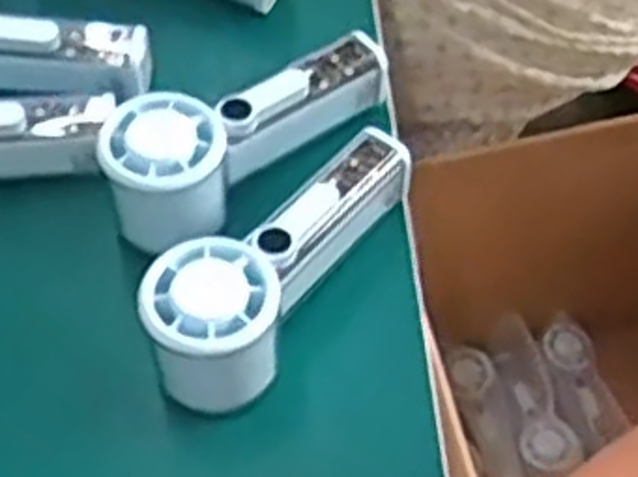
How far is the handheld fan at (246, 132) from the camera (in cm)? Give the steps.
Opposite edges: (102, 174), (385, 70)
Actual span ≈ 15.0 cm
Apparent span = sqrt((385 - 102)^2 + (174 - 70)^2) = 302 px
Focal length ≈ 1120 px
Depth = focal length * actual span / apparent span = 1120 * 15.0 / 302 = 55.6 cm
